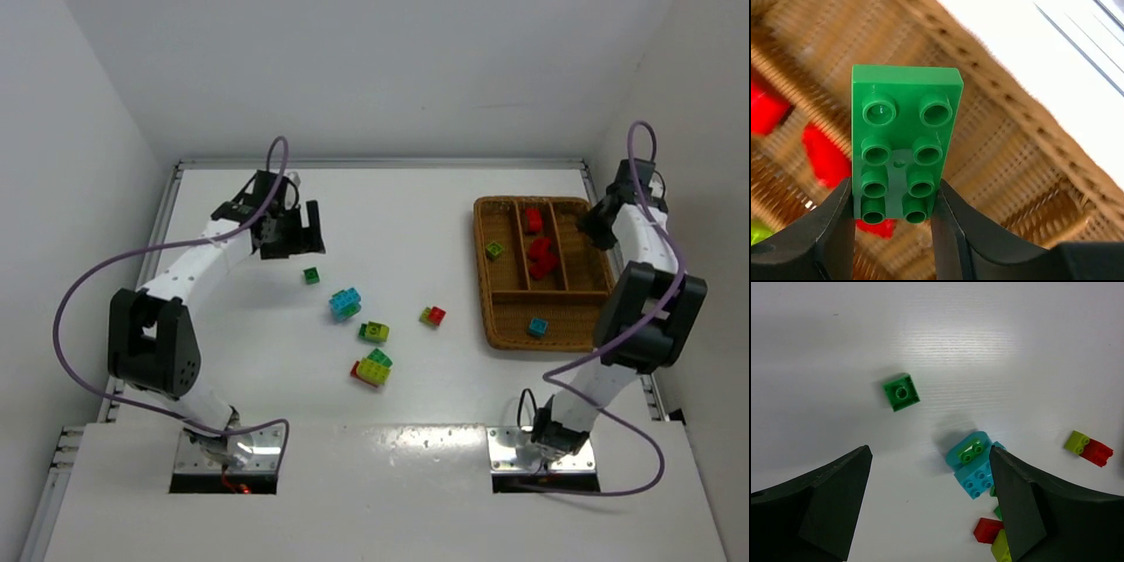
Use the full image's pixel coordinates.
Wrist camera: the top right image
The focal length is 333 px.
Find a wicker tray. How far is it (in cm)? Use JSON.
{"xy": [1007, 144], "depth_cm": 24.9}
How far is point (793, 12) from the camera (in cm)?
25.5
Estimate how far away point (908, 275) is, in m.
0.296
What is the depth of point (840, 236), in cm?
9.8
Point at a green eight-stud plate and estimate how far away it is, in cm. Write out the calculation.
Location: (902, 140)
Endpoints: (852, 143), (948, 146)
Span in pixels = √((948 - 852)² + (146 - 143)²) = 96 px
Physical span ≈ 3.3 cm
Depth = focal length · physical span / span in pixels = 333 · 3.3 / 96 = 11.4 cm
